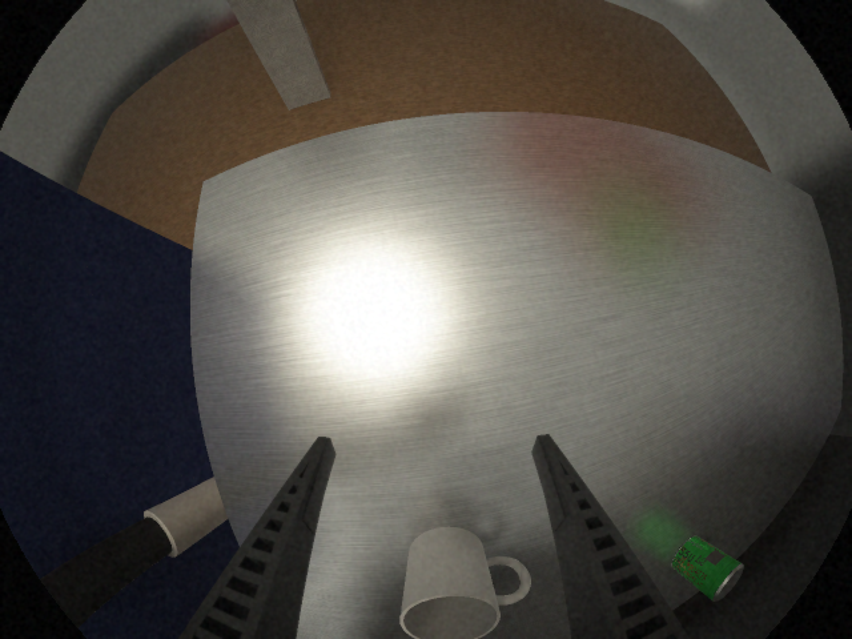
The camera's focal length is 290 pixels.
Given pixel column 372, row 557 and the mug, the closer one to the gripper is the mug.
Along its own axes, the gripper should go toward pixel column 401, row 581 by 3.2 centimetres to the left and 28.7 centimetres down.
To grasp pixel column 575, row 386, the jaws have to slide right.
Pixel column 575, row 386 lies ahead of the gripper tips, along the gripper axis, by 13.6 centimetres.
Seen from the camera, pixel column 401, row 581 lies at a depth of 24.1 centimetres.
